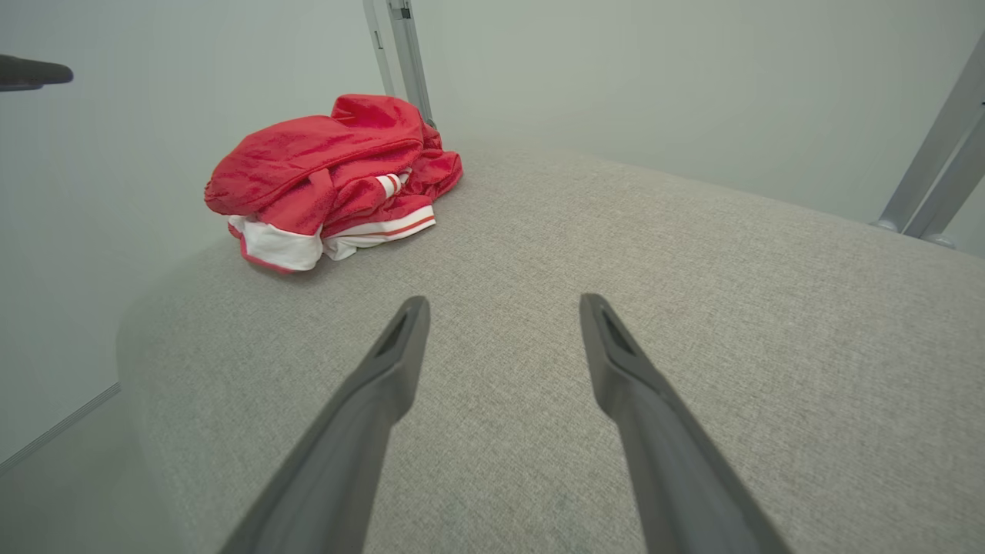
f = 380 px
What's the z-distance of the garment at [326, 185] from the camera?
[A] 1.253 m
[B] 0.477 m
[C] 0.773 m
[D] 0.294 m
D
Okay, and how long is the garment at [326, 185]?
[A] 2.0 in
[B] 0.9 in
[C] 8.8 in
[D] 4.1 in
C
